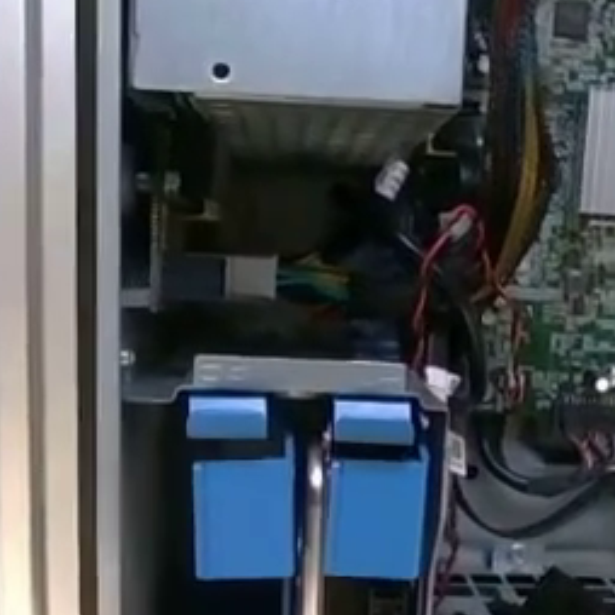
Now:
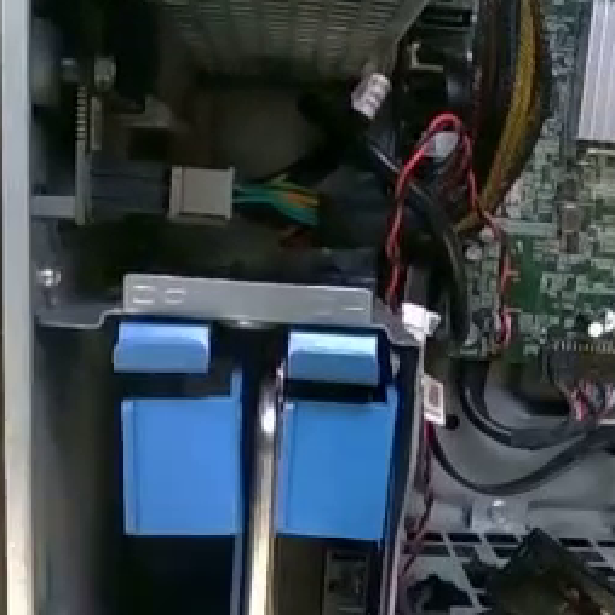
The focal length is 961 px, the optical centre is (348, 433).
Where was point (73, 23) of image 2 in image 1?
[146, 142]
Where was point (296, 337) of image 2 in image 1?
[341, 405]
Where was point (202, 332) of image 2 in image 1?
[260, 403]
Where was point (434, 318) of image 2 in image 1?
[455, 379]
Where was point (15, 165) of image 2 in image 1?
[108, 269]
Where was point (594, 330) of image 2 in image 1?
[601, 385]
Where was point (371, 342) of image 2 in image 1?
[406, 408]
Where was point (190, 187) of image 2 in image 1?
[240, 273]
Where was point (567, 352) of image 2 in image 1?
[577, 405]
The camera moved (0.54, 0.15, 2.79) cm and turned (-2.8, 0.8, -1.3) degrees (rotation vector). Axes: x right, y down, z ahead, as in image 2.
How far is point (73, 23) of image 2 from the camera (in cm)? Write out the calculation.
Match in image 1: (146, 142)
Lens distortion: small
With the camera's turn undone = (146, 142) rotated by (2.8, -0.8, 1.3) degrees = (136, 84)
Disparity in x = 136 - 73 = 63 px
Pixels from centre = 136 - 348 = -212 px
Depth = (focal length * move right - pixels from centre * move ahead) / disparity = (961 * 0.54 - (-212) * 2.79) / 63 = (518.94 - (-591.48)) / 63 = 1110.42 / 63 = 17.6 cm
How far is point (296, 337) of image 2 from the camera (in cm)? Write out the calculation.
Match in image 1: (341, 405)
Lens distortion: small
With the camera's turn undone = (341, 405) rotated by (2.8, -0.8, 1.3) degrees = (329, 358)
Disparity in x = 329 - 296 = 33 px
Pixels from centre = 329 - 348 = -19 px
Depth = (focal length * move right - pixels from centre * move ahead) / disparity = (961 * 0.54 - (-19) * 2.79) / 33 = (518.94 - (-53.01)) / 33 = 571.95 / 33 = 17.3 cm
